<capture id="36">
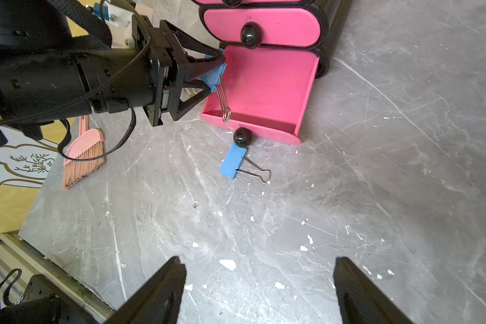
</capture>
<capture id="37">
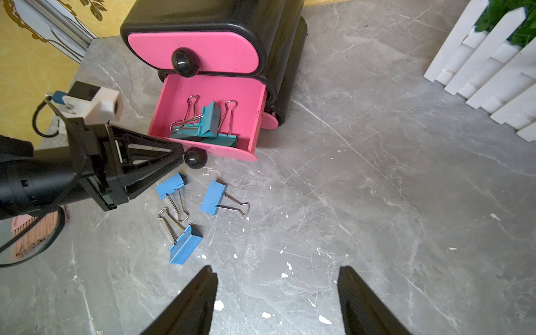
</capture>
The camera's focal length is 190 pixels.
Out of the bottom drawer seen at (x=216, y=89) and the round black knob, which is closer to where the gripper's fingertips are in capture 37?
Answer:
round black knob
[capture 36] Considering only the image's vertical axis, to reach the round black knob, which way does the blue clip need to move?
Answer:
up
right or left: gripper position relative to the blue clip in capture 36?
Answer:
right
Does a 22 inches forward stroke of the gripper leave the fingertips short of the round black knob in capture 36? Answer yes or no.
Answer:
no
